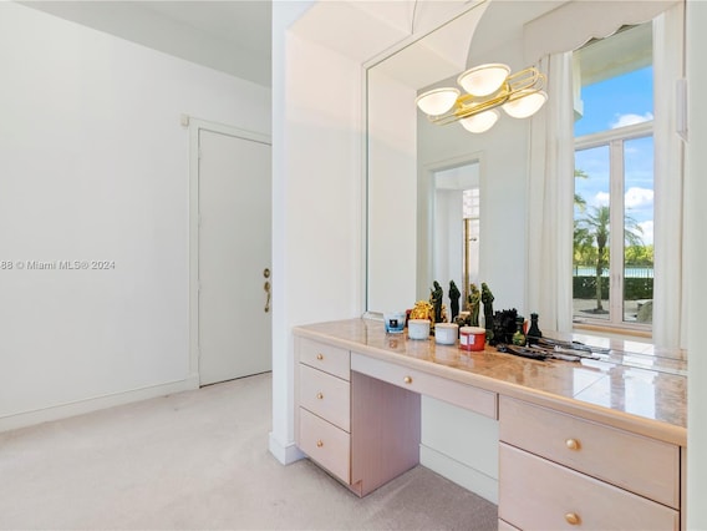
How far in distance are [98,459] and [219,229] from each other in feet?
6.43

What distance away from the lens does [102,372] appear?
9.23 feet

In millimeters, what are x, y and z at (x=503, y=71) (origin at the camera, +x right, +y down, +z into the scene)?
(668, -862, 1641)

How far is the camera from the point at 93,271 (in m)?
2.79

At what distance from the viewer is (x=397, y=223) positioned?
88.7 inches

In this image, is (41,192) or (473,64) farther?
(41,192)

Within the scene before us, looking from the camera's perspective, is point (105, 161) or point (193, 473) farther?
point (105, 161)

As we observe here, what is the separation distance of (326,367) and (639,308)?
131 centimetres

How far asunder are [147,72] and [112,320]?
2.02m

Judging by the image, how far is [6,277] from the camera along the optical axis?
2.48 meters

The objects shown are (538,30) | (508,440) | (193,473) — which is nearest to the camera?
(508,440)

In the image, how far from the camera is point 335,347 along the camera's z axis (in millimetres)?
1780

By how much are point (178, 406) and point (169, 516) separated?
134cm

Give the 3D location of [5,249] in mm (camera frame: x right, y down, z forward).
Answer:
(-2326, -103, 2463)

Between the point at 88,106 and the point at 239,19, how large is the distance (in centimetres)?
144

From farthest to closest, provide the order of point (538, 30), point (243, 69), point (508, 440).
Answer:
point (243, 69), point (538, 30), point (508, 440)

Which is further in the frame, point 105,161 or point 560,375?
point 105,161

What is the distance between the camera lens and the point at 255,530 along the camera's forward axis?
60.2 inches

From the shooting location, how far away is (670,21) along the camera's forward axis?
1.26 meters

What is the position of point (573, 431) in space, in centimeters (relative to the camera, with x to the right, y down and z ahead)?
(57, 43, 96)

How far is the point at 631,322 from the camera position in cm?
136

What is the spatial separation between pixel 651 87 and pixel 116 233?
333 cm

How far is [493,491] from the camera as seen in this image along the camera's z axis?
1.70 m
